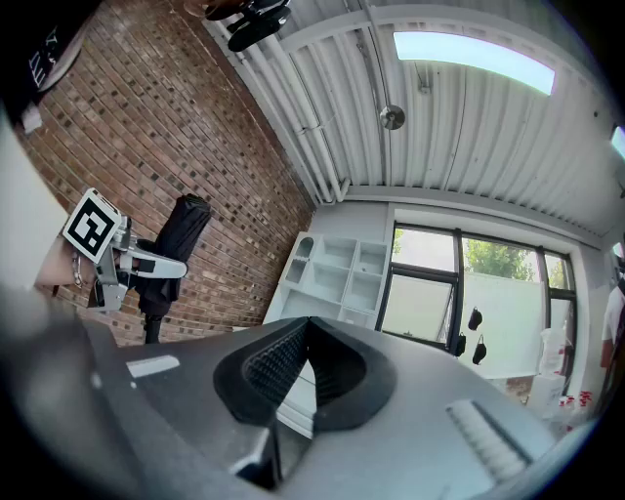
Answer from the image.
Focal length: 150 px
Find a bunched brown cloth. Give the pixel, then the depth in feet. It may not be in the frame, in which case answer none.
none
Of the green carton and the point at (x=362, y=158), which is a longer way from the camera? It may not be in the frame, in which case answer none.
none
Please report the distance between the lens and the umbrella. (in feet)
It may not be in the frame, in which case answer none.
0.6ft
